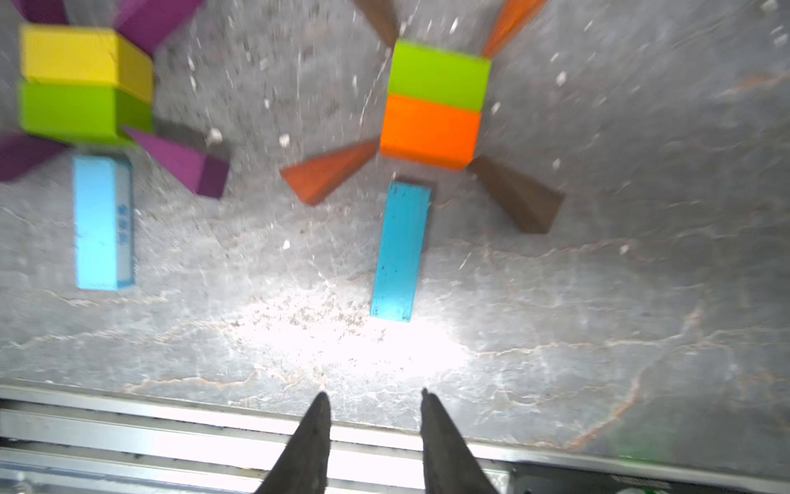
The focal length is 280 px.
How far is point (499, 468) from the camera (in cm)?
22.0
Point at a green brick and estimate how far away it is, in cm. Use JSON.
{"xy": [441, 75], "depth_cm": 17.1}
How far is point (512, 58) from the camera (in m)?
0.197
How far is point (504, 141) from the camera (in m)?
0.202
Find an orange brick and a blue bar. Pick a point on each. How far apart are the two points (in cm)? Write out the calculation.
Orange brick: at (428, 130), depth ≈ 17.3 cm
Blue bar: at (402, 252), depth ≈ 19.3 cm
Difference in the image plane ≈ 7.3 cm
Depth difference = 19.3 − 17.3 = 2.0 cm
Straight-line distance = √(difference in the image plane² + depth difference²) = √(7.3² + 2.0²) = 7.6 cm
